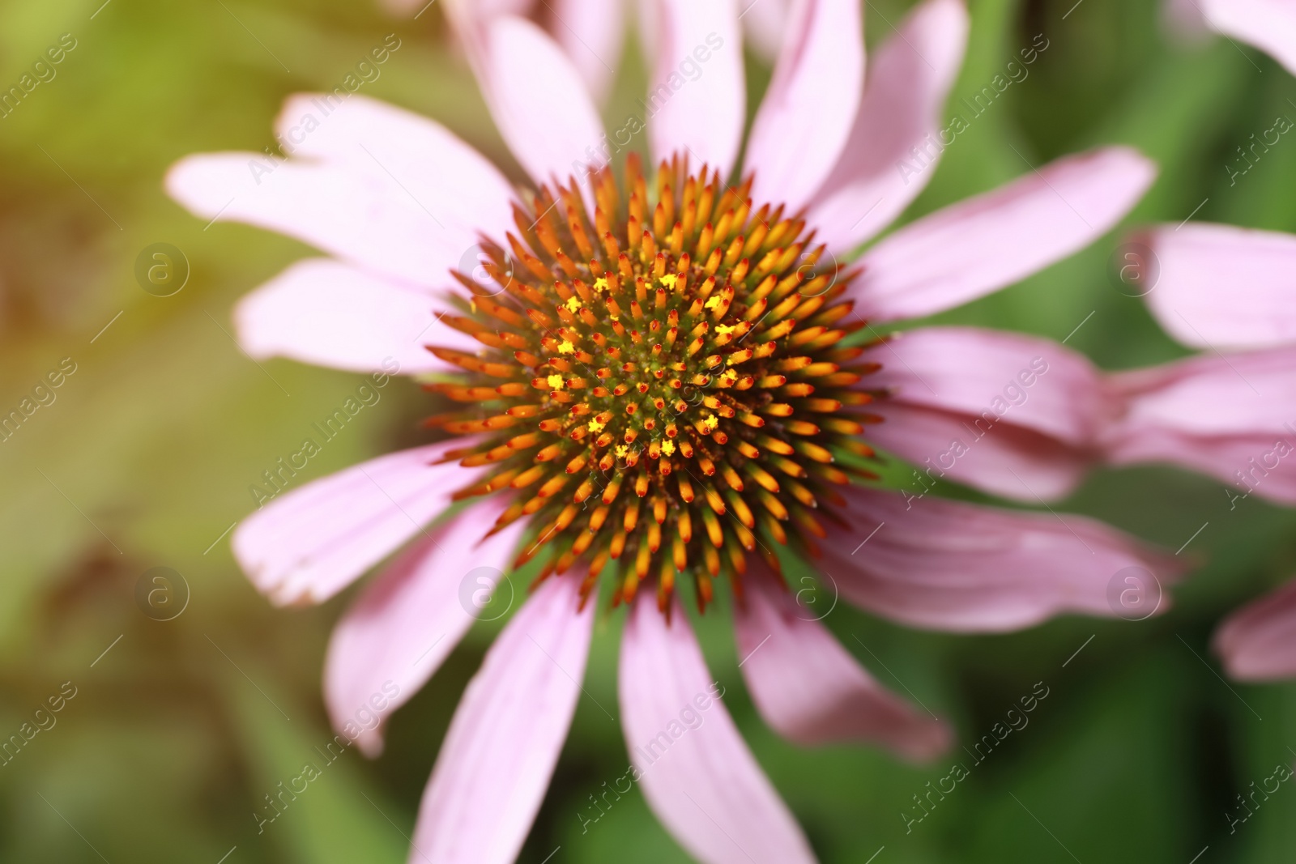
How much distance separates the camera from the point at <299, 521>? [centimetres] Digits only. 9.4
Tell me the distance from the camera to the drooping pink petal at <978, 561>. [centimetres] Digits only. 9.2
Judging from the image, how far is the point at <299, 521> from the drooping pink petal at <978, 561>? [centimetres] Digits only. 5.6
Find out if the point at <657, 210> is farther than 21 centimetres from the camera No.
